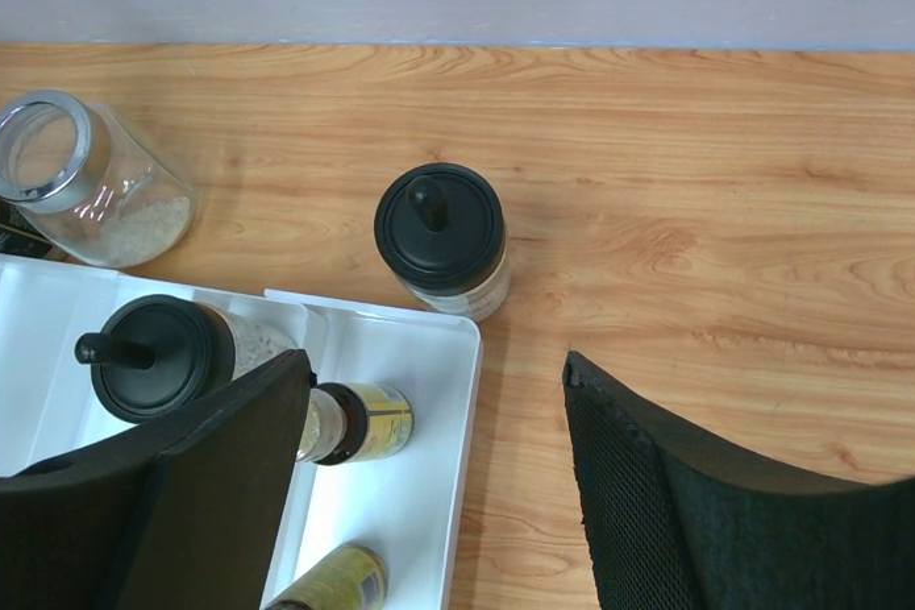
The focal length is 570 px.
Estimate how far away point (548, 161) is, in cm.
38.3
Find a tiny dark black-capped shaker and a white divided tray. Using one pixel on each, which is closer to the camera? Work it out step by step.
Tiny dark black-capped shaker: pixel (440, 233), depth ≈ 26.4 cm
White divided tray: pixel (3, 409), depth ≈ 38.9 cm
Depths: 26.4 < 38.9
Closer to the camera: tiny dark black-capped shaker
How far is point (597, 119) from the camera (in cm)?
38.6
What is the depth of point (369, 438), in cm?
26.2
